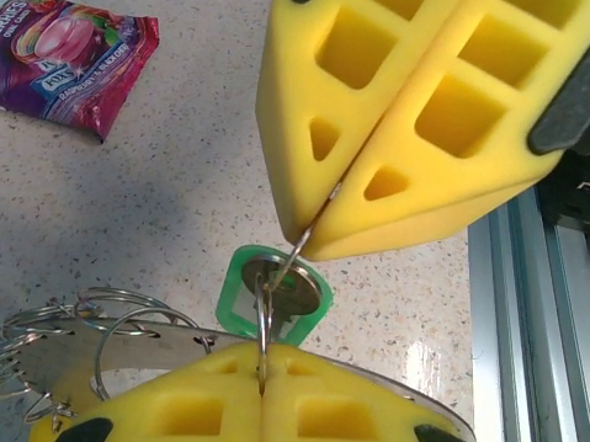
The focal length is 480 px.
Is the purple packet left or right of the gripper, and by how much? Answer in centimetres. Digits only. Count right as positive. -14.6
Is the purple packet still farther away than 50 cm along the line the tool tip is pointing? no
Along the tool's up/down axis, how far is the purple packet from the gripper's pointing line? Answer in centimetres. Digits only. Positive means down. -0.5
